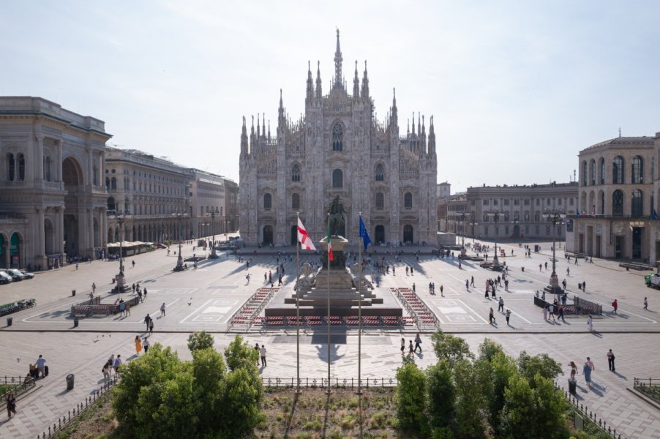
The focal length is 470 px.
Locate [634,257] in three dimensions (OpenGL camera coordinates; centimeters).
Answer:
(4047, -502, -6312)

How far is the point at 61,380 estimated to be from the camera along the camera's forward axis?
65.7 feet

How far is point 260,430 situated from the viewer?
50.9 ft

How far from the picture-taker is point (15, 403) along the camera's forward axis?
1712 centimetres

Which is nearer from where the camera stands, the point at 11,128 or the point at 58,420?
the point at 58,420

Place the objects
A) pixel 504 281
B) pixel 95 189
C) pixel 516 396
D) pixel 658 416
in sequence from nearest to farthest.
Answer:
pixel 516 396 < pixel 658 416 < pixel 504 281 < pixel 95 189

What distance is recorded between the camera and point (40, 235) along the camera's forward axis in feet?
174

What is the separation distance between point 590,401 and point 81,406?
1875 centimetres

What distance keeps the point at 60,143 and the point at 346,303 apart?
45470 millimetres

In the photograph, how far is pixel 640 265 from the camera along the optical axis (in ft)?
175

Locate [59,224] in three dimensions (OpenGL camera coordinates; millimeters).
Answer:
(-32642, -663, -57250)

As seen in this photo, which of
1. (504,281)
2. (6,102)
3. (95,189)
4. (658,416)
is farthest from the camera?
(95,189)

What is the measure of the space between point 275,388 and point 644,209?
2466 inches

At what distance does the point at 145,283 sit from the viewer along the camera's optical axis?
44781 mm

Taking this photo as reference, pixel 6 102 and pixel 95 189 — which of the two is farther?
pixel 95 189

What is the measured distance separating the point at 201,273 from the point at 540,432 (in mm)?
43619

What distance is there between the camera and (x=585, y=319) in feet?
99.8

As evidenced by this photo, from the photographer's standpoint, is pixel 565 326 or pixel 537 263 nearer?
pixel 565 326

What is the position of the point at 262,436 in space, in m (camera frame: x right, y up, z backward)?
(-2.15, -6.90, -15.09)

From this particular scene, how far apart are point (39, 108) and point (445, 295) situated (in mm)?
48508

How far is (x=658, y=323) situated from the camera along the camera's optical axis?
2923 centimetres

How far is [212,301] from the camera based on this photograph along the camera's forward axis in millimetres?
36156

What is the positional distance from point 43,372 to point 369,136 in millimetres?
65466
